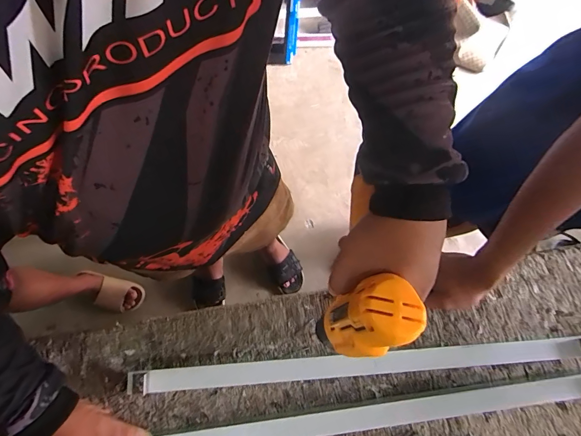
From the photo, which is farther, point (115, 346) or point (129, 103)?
point (115, 346)

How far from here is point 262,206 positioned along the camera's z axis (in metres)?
0.585

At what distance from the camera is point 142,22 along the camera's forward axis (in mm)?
163

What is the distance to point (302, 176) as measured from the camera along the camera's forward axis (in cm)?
147.2

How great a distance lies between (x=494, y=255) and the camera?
0.466m

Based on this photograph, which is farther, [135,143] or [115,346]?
[115,346]

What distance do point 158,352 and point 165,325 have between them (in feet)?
0.112

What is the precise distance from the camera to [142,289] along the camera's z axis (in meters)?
1.158

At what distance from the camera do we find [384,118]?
0.282m

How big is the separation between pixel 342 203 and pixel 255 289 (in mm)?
494

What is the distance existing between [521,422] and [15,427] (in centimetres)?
57.5

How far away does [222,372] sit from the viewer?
0.426 m

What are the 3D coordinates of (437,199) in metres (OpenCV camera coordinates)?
(0.116, -0.015, 0.285)

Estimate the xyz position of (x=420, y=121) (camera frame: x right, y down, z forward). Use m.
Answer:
(0.097, -0.073, 0.267)

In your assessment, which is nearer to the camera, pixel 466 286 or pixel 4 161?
pixel 4 161

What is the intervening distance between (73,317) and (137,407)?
2.618ft

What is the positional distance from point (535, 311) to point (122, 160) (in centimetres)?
55.7

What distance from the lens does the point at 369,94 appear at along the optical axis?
298mm

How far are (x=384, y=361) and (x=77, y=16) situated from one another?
0.443m

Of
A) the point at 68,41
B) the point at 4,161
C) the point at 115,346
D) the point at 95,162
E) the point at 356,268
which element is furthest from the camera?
the point at 115,346

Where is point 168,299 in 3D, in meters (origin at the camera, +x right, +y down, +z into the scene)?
(-0.436, 0.290, 1.168)

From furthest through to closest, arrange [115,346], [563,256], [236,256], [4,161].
[236,256]
[563,256]
[115,346]
[4,161]

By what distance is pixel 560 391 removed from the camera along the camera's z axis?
45.0 cm
